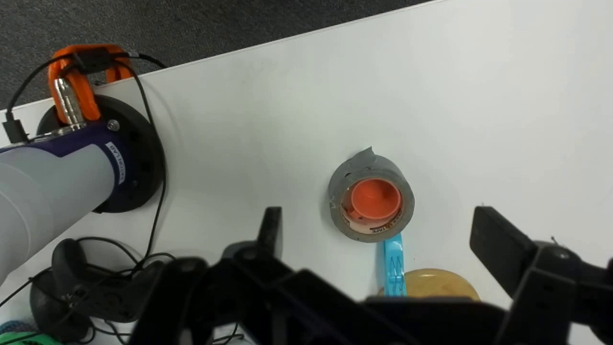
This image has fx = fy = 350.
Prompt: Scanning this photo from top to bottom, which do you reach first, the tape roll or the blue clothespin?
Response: the tape roll

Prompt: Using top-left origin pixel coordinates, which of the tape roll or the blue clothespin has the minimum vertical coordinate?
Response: the tape roll

